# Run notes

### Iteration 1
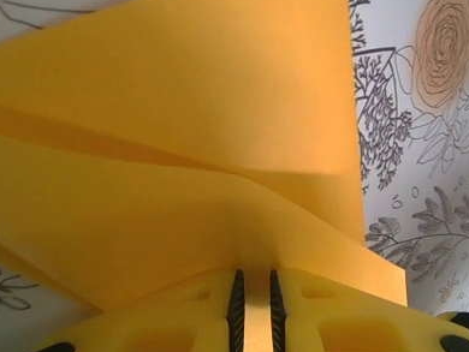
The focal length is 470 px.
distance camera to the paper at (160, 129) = 7.4 cm

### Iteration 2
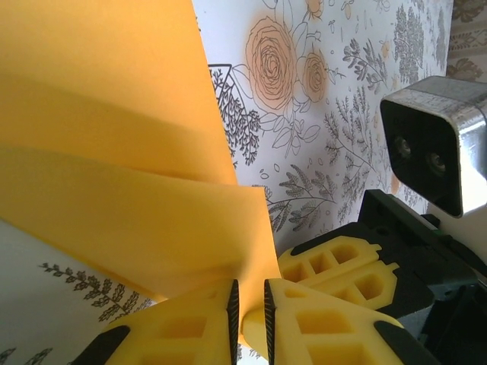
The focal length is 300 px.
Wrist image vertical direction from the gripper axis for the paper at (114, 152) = up
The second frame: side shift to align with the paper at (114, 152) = left: 3.3 cm
